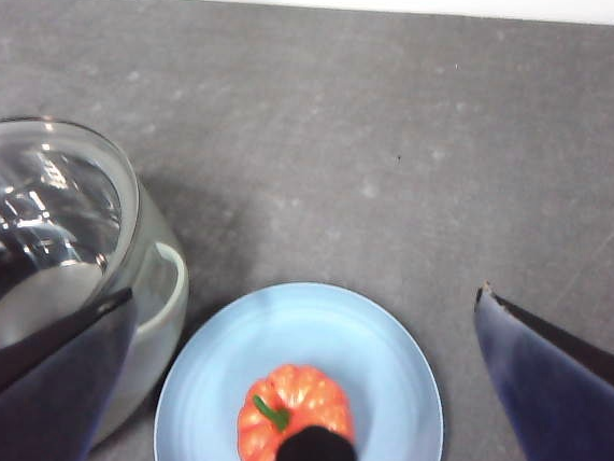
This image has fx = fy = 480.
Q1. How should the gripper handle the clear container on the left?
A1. Grip it gently and keep it upright, since it may be made of glass and could break.

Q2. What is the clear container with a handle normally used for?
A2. It is normally used for holding or pouring drinks.

Q3. Is the plate seen at <386, 361> less than 20 cm from where the fingers end? Return a boolean.
A3. False

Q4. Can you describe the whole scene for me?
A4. A light blue plate with a small orange pumpkin on it sits on a dark grey surface. A clear container with a handle stands to the left of the plate. Parts of the gripper show at the left and right edges of the view.

Q5. Is the separation between the pumpkin seen at <296, 409> and the tool tip below 10 cm? Return a boolean.
A5. False

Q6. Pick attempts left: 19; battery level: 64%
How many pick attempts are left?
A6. There are 19 pick attempts left.

